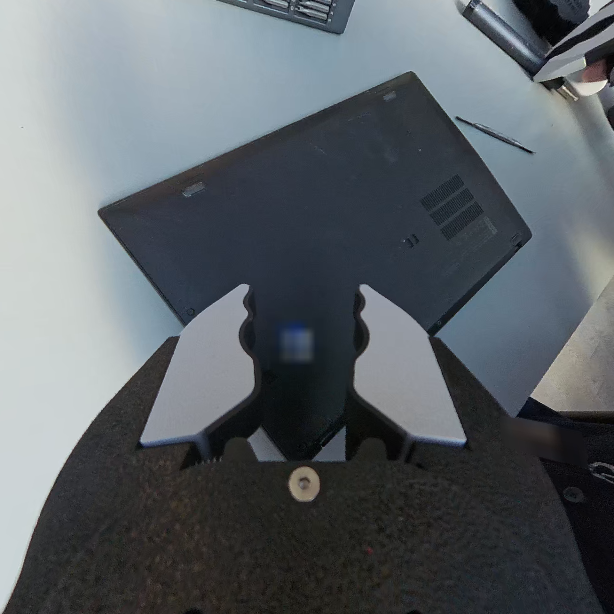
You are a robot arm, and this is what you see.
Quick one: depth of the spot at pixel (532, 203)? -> 29.9cm
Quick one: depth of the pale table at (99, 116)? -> 18.1cm
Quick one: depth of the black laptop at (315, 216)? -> 20.1cm
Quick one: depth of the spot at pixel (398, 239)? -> 21.9cm
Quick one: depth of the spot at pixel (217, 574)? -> 3.9cm
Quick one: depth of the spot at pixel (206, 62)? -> 21.1cm
